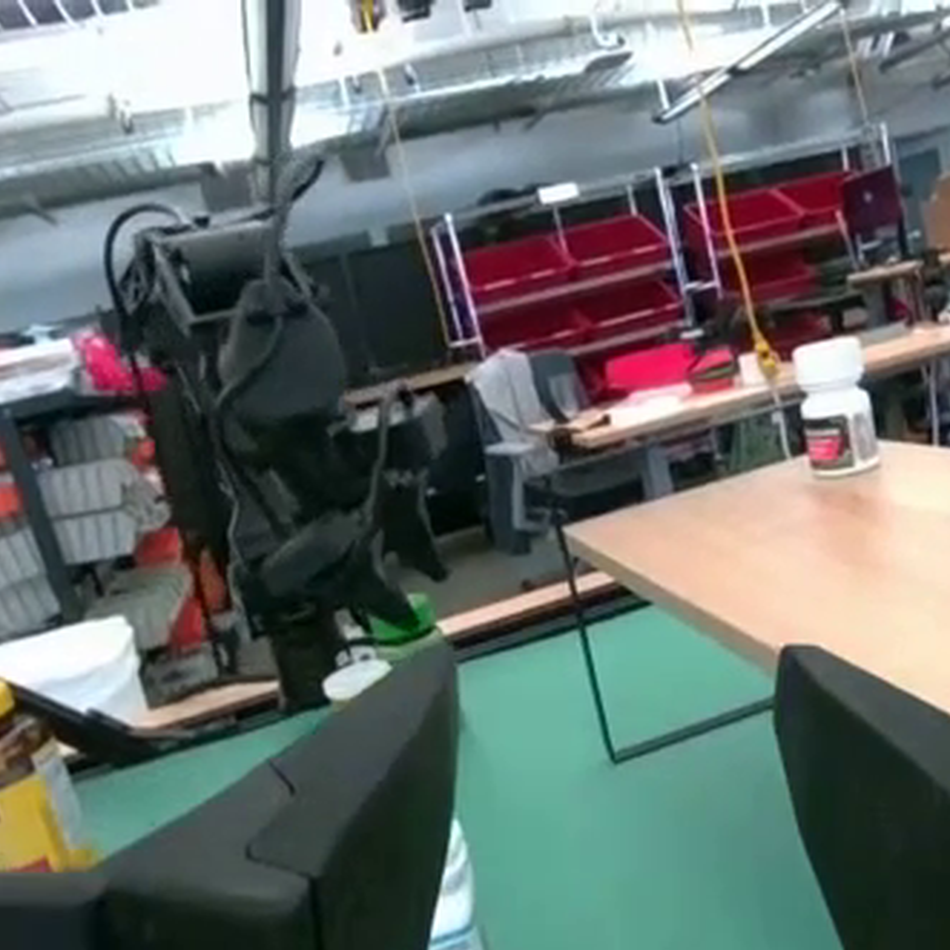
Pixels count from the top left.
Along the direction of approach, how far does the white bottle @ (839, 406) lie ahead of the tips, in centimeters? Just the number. 35.8
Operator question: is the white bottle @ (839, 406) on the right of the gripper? yes
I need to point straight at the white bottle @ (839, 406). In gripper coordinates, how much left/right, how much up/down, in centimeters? 14.5 right, 5.4 down
